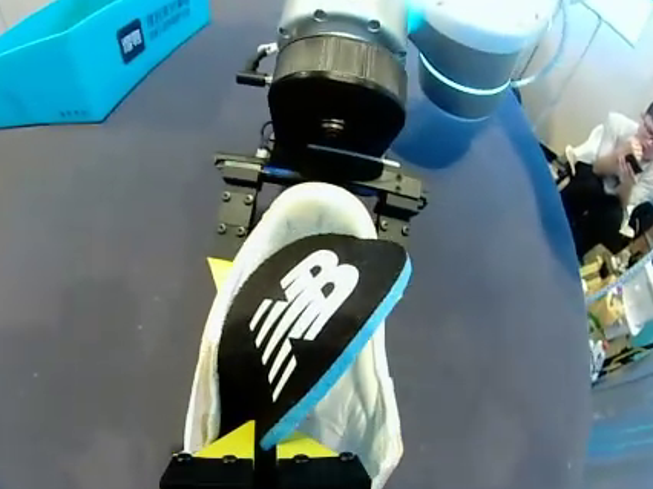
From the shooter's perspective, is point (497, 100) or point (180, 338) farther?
point (497, 100)

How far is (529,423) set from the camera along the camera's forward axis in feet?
0.73

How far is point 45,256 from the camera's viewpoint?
216mm

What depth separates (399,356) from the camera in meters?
0.23

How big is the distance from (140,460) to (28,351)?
13.7 centimetres

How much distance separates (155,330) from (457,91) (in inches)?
13.59

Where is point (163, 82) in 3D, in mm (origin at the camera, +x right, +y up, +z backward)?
(-212, 240, -375)

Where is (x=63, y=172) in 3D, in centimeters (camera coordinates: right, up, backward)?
(-28.4, 9.7, -26.9)

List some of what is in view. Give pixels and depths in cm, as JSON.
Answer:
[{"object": "insole", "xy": [310, 315], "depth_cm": 10.5}]

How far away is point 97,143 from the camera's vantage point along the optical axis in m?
0.30

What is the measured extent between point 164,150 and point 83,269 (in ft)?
0.49

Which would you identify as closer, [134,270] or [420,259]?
[134,270]

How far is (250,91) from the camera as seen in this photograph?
0.38 meters

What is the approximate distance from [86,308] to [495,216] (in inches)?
16.48

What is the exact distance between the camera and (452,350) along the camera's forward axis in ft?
0.81

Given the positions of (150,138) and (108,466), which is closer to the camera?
(108,466)

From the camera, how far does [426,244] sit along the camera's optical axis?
0.30m

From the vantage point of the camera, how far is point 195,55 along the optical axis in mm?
424
